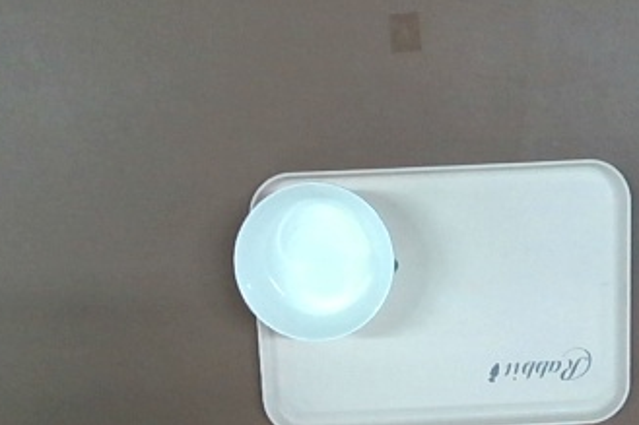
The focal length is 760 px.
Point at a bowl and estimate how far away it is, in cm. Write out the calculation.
Pixel: (313, 259)
Endpoints: (234, 262), (395, 262)
Size in pixels = 395 - 234 = 161 px
Actual size: about 12.2 cm
Depth = focal length * actual size / size in pixels = 760 * 12.2 / 161 = 57.6 cm
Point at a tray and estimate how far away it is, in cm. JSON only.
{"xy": [529, 292], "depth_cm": 61.9}
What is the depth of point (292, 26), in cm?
58.7
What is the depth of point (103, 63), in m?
0.590
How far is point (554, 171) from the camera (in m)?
0.605
